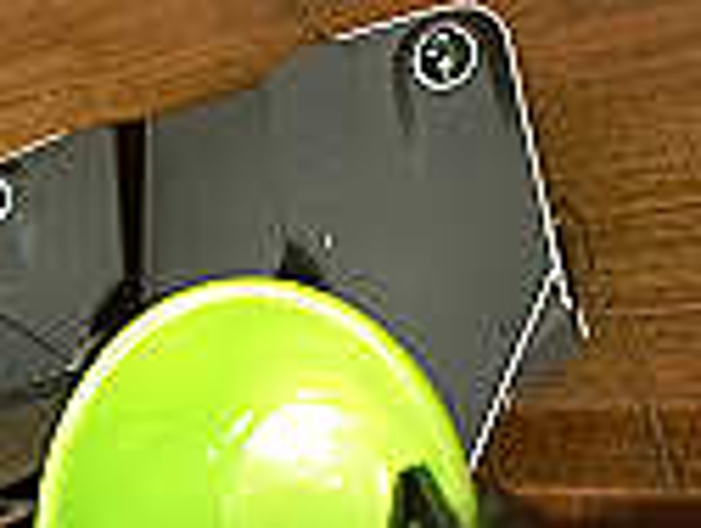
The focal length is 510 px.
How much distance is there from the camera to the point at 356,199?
455 mm

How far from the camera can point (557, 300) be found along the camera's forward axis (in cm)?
39.1

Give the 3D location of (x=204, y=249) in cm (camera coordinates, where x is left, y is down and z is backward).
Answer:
(15.7, -1.5, -55.0)

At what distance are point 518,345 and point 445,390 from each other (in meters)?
0.069

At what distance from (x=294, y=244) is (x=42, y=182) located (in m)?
0.338

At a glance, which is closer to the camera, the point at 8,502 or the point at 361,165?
the point at 8,502

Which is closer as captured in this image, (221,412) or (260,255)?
(221,412)

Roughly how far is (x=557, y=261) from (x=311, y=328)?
0.290 metres

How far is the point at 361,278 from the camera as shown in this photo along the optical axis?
449 mm

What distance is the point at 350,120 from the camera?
0.462 m

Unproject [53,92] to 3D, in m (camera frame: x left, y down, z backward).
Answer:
(0.474, -0.274, -0.821)

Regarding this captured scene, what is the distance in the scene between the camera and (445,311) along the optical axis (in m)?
0.419

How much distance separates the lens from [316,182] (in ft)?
1.541

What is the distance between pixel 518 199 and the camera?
40.4 cm

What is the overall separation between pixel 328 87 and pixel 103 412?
15.23 inches

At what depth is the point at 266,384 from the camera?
0.592ft

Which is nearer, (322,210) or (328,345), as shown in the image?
(328,345)
